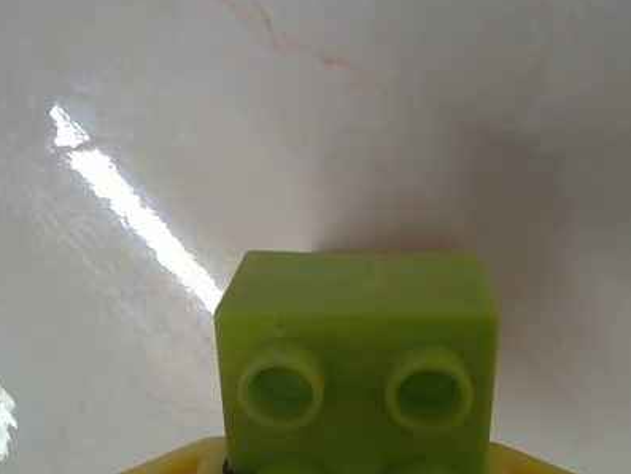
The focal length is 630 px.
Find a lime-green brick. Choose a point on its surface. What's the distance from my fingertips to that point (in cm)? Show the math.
Where the fingertips would meet: at (355, 471), depth ≈ 9.4 cm
Lime-green brick: at (358, 355), depth ≈ 7.3 cm
Forward = object depth − fingertip depth = 7.3 − 9.4 = -2.1 cm
Right of the fingertips ≈ 0.0 cm
Down from the fingertips ≈ -2.1 cm
Distance = √(forward² + right² + down²) = √((-2.1)² + 0.0² + (-2.1)²) = 3.0 cm
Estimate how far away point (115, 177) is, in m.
0.132
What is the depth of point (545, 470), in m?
0.080
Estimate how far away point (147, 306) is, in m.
0.142
